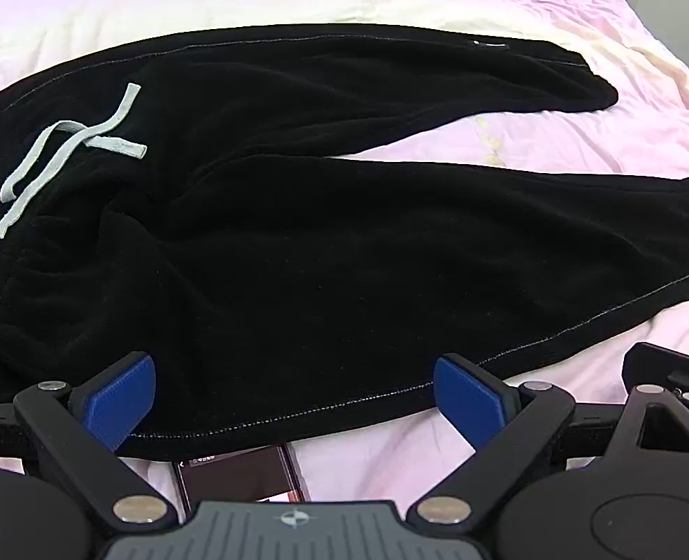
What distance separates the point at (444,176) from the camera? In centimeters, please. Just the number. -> 47.5
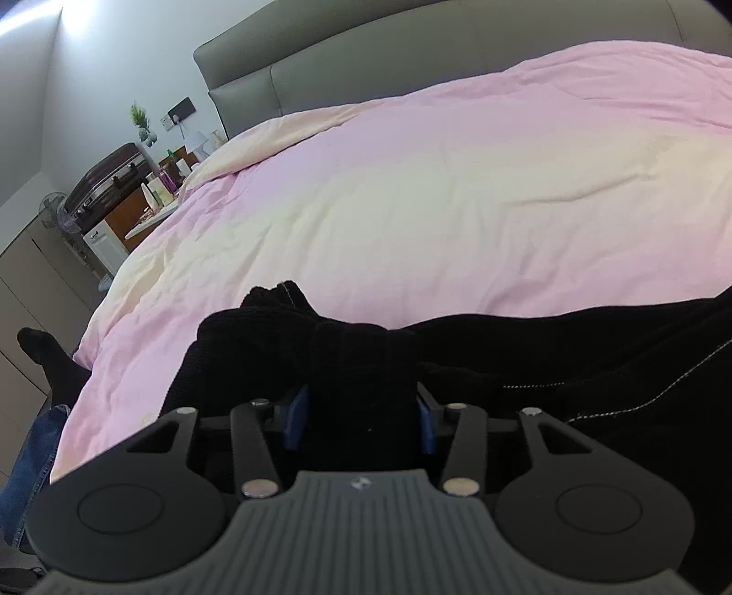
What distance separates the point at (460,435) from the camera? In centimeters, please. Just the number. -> 7.7
